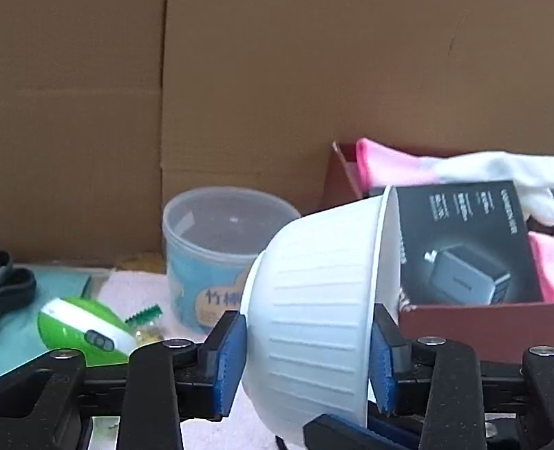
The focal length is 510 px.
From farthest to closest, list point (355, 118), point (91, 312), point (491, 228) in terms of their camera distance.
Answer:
point (355, 118)
point (491, 228)
point (91, 312)

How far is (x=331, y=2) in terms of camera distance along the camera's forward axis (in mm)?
332

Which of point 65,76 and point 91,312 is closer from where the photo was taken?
point 91,312

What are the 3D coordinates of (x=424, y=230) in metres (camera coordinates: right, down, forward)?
(0.088, 0.004, 0.297)

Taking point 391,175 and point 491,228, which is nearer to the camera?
point 491,228

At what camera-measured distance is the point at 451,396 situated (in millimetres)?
81

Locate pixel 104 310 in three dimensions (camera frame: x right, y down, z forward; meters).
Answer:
(-0.096, 0.048, 0.273)

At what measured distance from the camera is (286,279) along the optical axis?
146mm

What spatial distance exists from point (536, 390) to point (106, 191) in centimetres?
36.4

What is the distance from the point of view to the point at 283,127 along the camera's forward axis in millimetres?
380

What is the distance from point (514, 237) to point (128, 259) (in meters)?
0.301

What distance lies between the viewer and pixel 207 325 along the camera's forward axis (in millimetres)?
330

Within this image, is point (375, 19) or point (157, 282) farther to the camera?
point (157, 282)

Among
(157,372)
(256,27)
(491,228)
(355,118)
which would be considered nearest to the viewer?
(157,372)

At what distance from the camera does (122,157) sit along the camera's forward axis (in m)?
0.379

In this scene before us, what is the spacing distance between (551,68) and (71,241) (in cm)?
43.2

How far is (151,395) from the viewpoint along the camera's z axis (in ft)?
0.276

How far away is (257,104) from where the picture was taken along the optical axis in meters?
0.368

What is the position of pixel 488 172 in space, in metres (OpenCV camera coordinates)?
(0.152, -0.037, 0.348)

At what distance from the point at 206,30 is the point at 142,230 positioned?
173mm

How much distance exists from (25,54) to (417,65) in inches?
11.40

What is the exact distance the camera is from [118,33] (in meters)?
0.328

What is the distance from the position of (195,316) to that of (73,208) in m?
0.149
